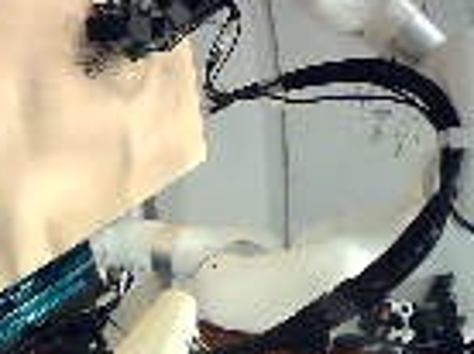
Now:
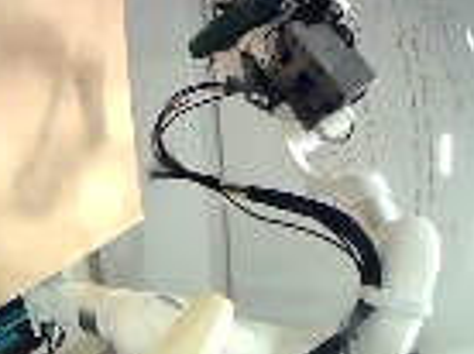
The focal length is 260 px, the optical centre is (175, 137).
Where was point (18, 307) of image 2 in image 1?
[85, 251]
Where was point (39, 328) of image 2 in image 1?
[105, 273]
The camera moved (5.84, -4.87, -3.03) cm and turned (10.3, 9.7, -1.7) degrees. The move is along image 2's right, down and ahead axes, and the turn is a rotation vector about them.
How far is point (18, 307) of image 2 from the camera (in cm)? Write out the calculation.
Match in image 1: (85, 251)
Lens distortion: too large to triangulate
Estimated depth ≈ 39.0 cm
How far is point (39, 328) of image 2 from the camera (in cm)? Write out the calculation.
Match in image 1: (105, 273)
Lens distortion: too large to triangulate
Estimated depth ≈ 41.1 cm
